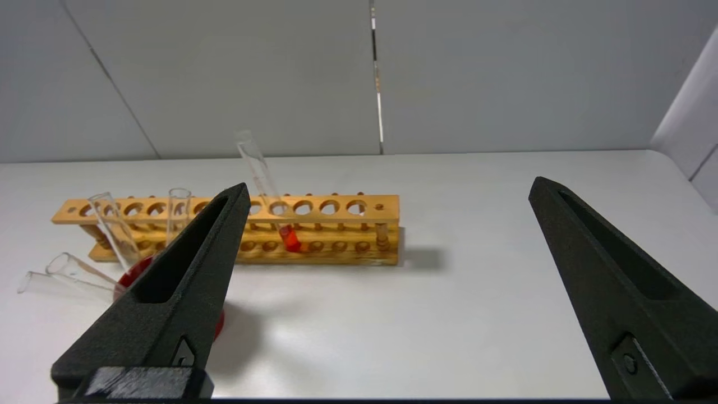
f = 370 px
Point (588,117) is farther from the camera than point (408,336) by 13.8 centimeters.
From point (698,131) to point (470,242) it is 33.4 centimeters.
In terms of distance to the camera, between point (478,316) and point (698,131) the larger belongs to point (698,131).
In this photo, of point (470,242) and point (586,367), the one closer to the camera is point (586,367).
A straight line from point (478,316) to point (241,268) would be 28.8 centimeters long.
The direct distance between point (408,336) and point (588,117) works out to 40.3 centimeters.
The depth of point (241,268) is 46.1 centimeters.
